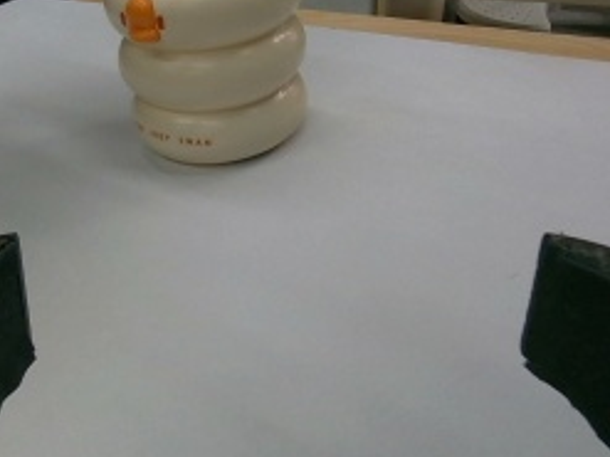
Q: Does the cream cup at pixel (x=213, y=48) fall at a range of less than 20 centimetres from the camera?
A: no
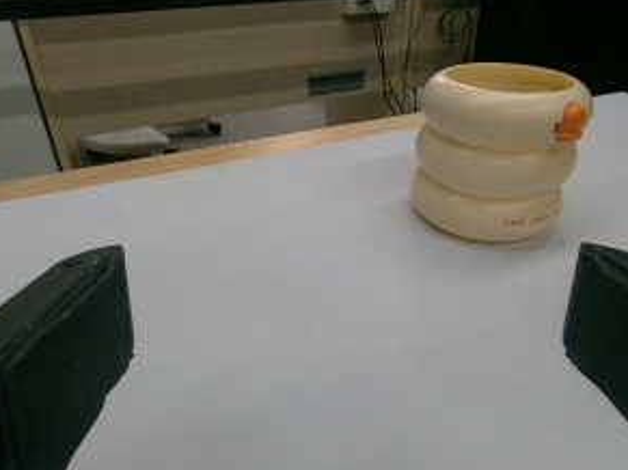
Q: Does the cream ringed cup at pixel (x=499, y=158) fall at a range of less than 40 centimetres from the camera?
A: yes
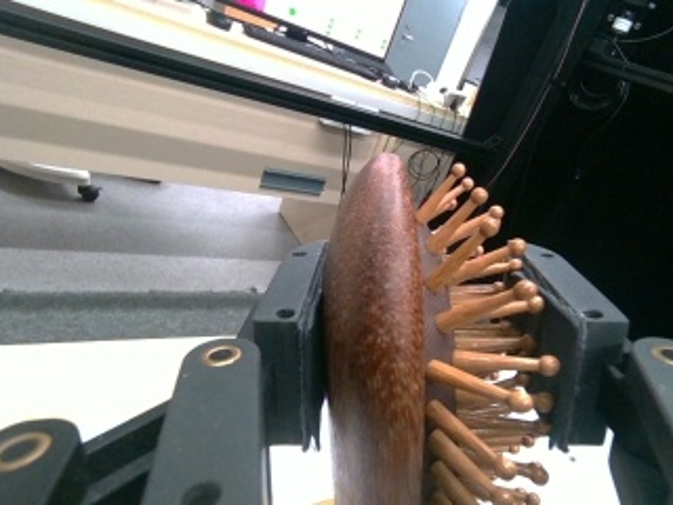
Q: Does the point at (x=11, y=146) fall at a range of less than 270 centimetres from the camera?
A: yes
